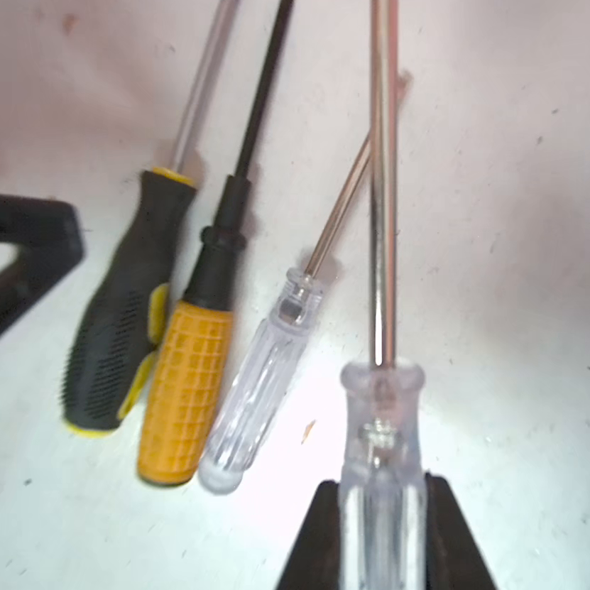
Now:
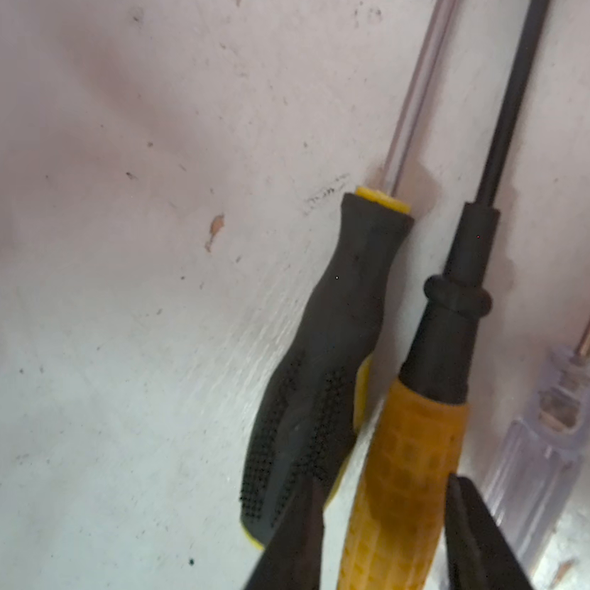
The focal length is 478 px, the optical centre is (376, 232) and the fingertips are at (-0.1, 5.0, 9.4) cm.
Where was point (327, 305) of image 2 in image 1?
[128, 249]
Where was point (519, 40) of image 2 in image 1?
[263, 70]
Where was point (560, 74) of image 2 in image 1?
[291, 93]
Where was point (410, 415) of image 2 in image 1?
[184, 318]
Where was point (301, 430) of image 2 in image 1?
[105, 335]
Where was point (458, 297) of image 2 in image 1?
[222, 237]
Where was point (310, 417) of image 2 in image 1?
[113, 325]
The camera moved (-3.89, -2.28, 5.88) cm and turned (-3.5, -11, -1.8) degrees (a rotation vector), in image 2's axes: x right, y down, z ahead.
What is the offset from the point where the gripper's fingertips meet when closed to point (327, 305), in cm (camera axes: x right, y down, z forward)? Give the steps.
In image 1: (128, 249)
Lens distortion: small
Corrected for the turn = (128, 249) rotated by (3.5, 11, 1.8) degrees = (235, 214)
Parallax in x = 235 - 327 = -92 px
Pixels from centre = 235 - 376 = -141 px
Depth = (focal length × move right - pixels from centre × move ahead) / parallax = (478 × (-3.89) - (-141) × 5.88) / (-92) = (-1859.42 - (-829.08)) / (-92) = -1030.34 / (-92) = 11.2 cm
Right of the camera = (x - centre x) × depth / focal length = (327 - 376) × 11.2 / 478 = -1.1 cm
Down from the camera = (y - centre y) × depth / focal length = (305 - 232) × 11.2 / 478 = 1.7 cm
Offset = (right, down, depth) - fingertips = (-1.1, 1.7, 11.2) - (-0.1, 5.0, 9.4) = (-1.0, -3.3, 1.8) cm
Would the fingertips close on that exact spot? no
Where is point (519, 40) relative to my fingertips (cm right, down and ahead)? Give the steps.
In image 1: (263, 70)
Lens distortion: small
Corrected for the turn = (263, 70) rotated by (3.5, 11, 1.8) degrees = (361, 39)
Parallax in x = 361 - 519 = -158 px
Pixels from centre = 361 - 376 = -15 px
Depth = (focal length × move right - pixels from centre × move ahead) / parallax = (478 × (-3.89) - (-15) × 5.88) / (-158) = (-1859.42 - (-88.2)) / (-158) = -1771.22 / (-158) = 11.2 cm
Right of the camera ≈ 3.4 cm
Down from the camera ≈ -4.2 cm
Offset = (right, down, depth) - fingertips = (3.4, -4.2, 11.2) - (-0.1, 5.0, 9.4) = (3.5, -9.2, 1.8) cm
Would the fingertips close on that exact spot? no
